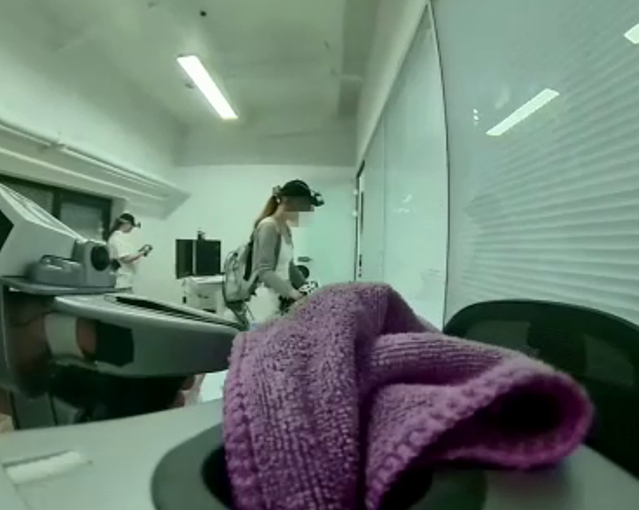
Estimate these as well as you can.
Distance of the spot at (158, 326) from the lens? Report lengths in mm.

107mm

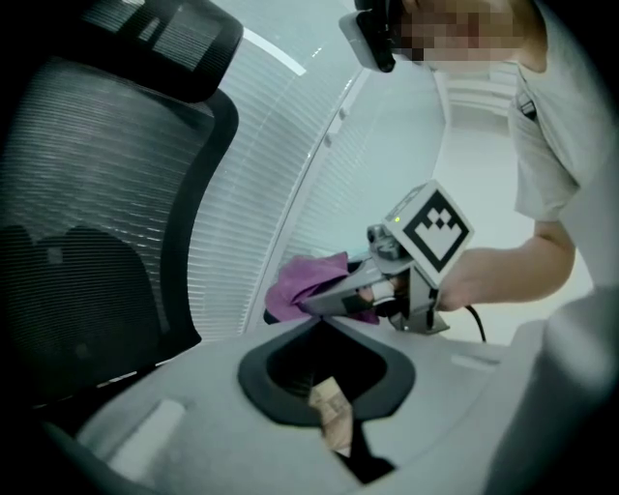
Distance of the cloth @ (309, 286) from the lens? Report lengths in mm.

143mm

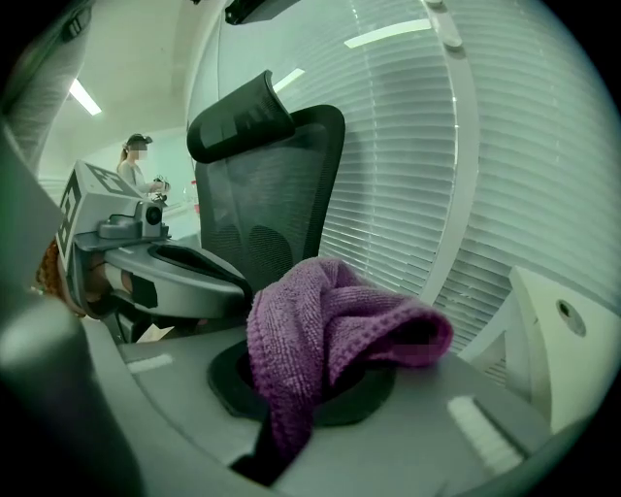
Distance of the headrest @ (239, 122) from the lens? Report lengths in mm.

263mm

